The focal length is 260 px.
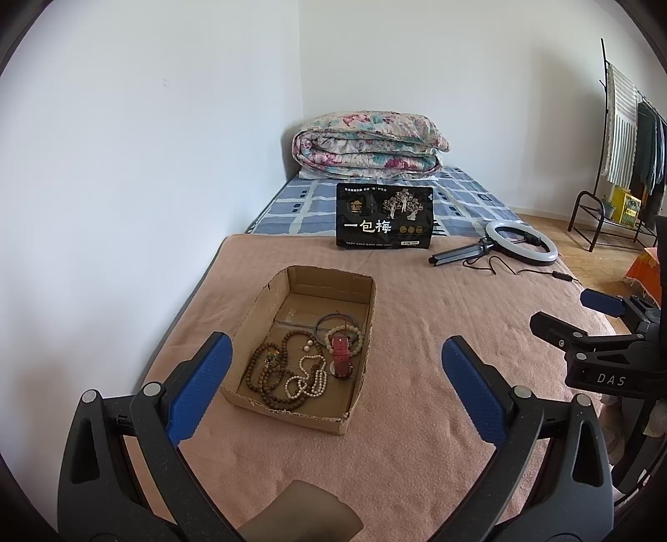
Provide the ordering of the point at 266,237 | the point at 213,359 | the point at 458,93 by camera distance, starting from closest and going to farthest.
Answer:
the point at 213,359 → the point at 266,237 → the point at 458,93

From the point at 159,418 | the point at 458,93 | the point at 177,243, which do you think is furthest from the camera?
the point at 458,93

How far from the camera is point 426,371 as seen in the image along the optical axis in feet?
1.10

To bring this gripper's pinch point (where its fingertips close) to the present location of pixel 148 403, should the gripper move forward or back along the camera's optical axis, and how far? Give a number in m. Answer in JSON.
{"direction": "back", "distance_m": 0.073}

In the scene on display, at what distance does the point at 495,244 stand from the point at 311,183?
84.3 cm

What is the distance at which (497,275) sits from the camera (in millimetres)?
516

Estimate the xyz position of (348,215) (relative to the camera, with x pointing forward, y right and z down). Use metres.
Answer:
(0.589, 0.031, -0.109)

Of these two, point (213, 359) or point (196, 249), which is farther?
point (196, 249)

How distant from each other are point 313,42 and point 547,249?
1.65 meters

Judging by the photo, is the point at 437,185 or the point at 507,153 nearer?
the point at 437,185

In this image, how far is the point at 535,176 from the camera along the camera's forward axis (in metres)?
1.47

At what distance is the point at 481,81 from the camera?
1174 millimetres

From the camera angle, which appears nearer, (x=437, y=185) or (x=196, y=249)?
(x=196, y=249)

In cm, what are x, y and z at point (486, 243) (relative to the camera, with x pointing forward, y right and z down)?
(59.4, 40.1, -5.1)

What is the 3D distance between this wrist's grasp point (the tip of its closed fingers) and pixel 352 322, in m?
0.30

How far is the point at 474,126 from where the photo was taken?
1366 millimetres

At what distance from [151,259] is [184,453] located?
0.33 m

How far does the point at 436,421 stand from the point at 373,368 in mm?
123

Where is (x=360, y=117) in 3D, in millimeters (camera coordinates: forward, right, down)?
(1045, 118, -669)

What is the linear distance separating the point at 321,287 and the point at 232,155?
48.3 cm

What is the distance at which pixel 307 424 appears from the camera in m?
0.25

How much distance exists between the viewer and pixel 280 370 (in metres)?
0.33

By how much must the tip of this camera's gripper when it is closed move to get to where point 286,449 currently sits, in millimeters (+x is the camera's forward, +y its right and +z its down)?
(117, -58, 192)

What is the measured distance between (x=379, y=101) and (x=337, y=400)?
63.80 inches

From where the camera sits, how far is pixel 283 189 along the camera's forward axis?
1104 mm

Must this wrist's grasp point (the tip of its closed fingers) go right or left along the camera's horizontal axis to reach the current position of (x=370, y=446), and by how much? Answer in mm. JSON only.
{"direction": "right", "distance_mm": 44}

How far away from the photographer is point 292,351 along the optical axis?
0.38m
